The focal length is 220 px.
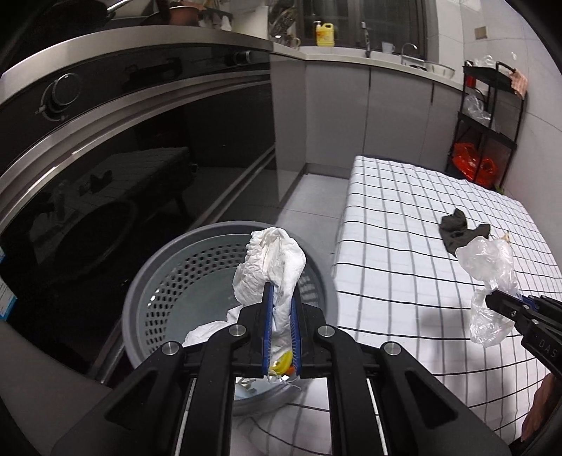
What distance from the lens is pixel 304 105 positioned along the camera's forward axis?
1.031m

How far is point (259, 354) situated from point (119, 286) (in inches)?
13.27

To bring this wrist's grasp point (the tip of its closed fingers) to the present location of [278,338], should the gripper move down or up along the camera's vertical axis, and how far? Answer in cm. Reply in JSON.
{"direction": "down", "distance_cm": 2.8}

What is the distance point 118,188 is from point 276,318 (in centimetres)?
29.7

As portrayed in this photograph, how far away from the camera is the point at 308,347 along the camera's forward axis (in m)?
0.073

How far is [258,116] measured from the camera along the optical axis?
0.605m

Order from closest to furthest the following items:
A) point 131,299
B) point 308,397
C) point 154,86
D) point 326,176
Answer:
point 308,397
point 131,299
point 154,86
point 326,176

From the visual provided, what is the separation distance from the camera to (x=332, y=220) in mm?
1034

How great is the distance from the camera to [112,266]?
10.33 inches

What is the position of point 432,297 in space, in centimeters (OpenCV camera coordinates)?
(20.3, 8.4, 23.0)

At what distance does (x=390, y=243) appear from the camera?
1.010ft

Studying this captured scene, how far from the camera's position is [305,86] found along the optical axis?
3.220 ft

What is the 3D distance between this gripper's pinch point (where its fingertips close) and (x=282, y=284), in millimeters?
14

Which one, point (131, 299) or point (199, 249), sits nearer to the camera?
point (131, 299)

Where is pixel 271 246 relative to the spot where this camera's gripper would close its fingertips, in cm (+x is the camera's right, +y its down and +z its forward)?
(-0.6, -2.7, 0.5)

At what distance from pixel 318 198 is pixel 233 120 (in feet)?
2.507

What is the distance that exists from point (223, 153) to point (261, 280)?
0.448m

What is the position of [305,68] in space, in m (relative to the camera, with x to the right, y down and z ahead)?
(0.131, -0.910, 0.917)

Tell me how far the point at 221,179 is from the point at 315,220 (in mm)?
614

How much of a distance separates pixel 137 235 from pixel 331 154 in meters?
1.188

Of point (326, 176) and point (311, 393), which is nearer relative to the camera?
point (311, 393)

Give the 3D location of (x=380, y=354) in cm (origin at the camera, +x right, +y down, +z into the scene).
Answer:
(3.7, 4.5, 6.5)

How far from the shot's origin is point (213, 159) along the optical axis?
457mm

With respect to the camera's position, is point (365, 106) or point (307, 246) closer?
point (307, 246)

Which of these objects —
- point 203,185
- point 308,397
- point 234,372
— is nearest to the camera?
point 234,372

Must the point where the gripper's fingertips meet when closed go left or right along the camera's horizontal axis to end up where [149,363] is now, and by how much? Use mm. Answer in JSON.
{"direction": "left", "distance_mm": 46}

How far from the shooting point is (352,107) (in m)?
0.994
